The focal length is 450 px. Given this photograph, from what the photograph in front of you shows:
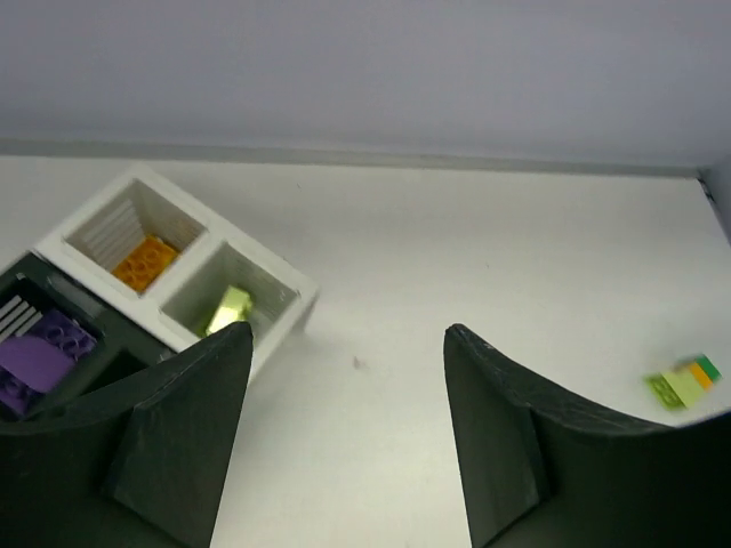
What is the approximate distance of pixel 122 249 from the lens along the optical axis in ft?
1.329

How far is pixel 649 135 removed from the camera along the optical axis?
2.130 ft

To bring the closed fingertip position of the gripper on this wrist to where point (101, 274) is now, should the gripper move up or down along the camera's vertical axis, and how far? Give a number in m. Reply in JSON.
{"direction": "up", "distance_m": 0.022}

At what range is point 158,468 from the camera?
8.3cm

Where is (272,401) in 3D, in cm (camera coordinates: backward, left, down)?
(-44.3, 8.8, 11.9)

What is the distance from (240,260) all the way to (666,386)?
1.677 feet

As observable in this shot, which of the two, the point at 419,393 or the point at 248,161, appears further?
the point at 248,161

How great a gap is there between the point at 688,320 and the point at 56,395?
2.375 ft

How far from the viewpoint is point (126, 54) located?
424 mm

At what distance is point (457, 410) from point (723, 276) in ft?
2.429

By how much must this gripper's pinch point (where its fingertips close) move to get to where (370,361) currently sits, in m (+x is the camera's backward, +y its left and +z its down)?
(-0.333, -0.016, 0.070)

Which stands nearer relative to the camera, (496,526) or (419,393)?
(496,526)

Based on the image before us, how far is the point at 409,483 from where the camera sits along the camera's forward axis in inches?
17.40

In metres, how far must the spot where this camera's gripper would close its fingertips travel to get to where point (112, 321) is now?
0.238

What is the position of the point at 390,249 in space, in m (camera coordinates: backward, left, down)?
(-0.541, -0.035, -0.038)

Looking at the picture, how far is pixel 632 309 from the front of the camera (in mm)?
592

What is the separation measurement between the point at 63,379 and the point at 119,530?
0.270 m

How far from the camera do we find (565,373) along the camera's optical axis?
531 millimetres

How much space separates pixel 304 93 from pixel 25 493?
50.0cm

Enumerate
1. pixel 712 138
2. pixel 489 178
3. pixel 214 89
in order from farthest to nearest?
pixel 712 138 > pixel 489 178 > pixel 214 89

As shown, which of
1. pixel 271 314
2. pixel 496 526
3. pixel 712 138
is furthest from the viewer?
pixel 712 138

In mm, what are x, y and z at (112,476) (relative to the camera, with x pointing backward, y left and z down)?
(-68, 39, 30)

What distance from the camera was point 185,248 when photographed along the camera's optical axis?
0.427m

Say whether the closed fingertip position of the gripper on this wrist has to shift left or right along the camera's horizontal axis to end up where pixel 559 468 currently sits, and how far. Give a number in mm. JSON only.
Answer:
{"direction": "right", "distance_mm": 33}

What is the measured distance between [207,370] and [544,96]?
570 mm

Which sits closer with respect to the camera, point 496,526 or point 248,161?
point 496,526

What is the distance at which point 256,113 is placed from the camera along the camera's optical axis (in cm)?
51.5
